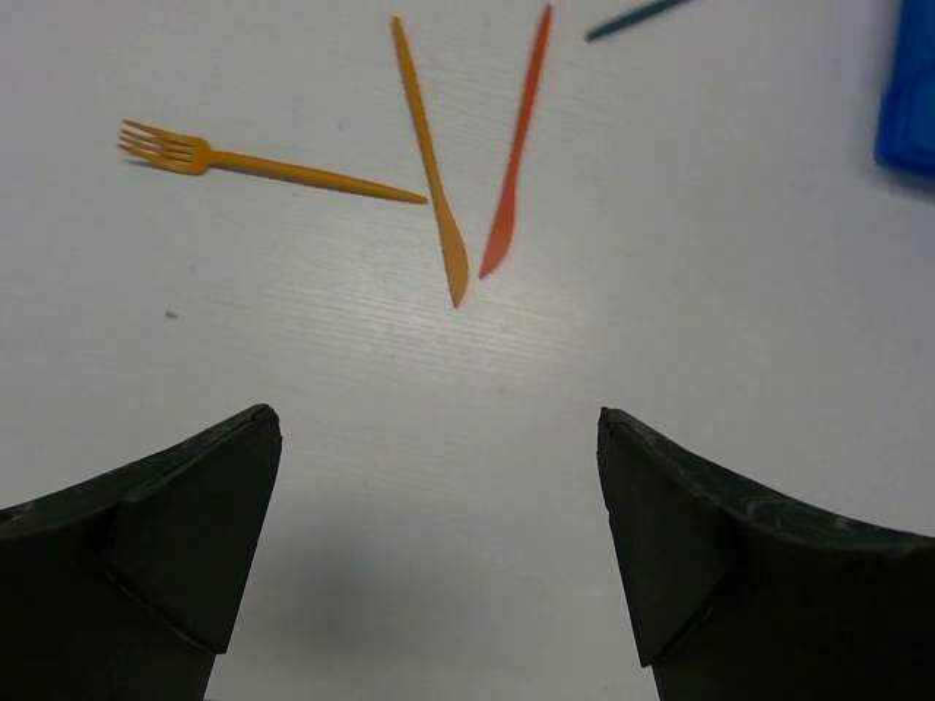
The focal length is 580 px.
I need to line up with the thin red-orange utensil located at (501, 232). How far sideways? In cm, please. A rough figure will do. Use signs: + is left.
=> -3
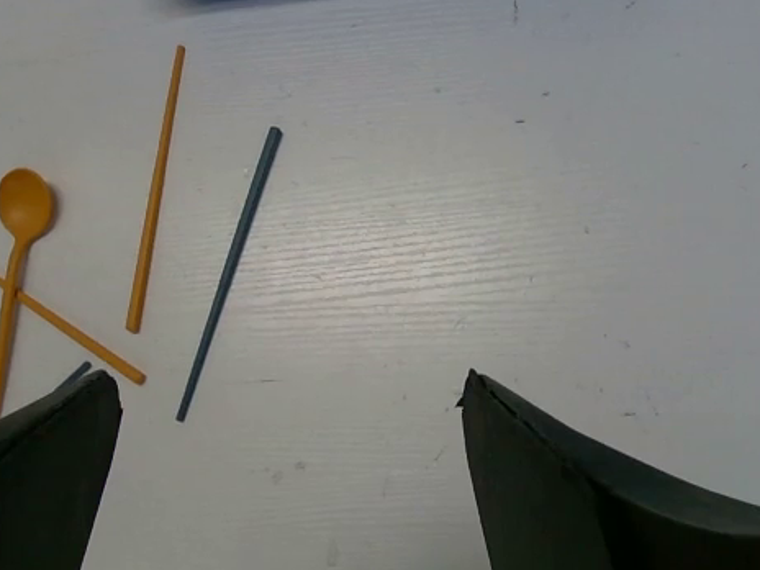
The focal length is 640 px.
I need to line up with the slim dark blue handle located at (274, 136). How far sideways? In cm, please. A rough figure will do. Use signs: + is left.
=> 2
